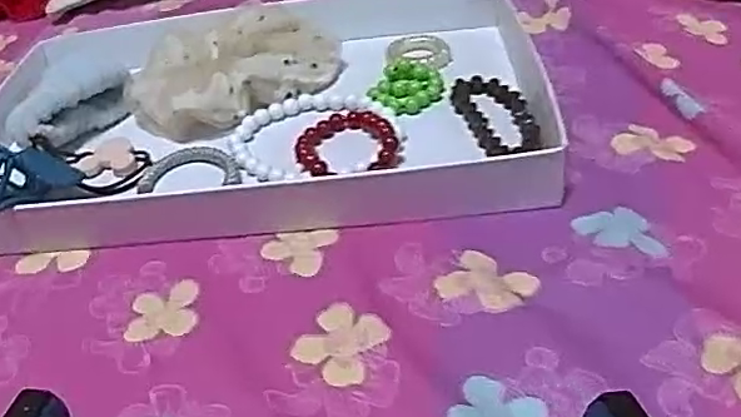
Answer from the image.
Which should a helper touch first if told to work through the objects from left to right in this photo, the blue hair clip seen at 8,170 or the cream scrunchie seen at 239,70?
the blue hair clip
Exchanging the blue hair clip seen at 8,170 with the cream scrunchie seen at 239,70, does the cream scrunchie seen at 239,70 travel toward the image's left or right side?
left
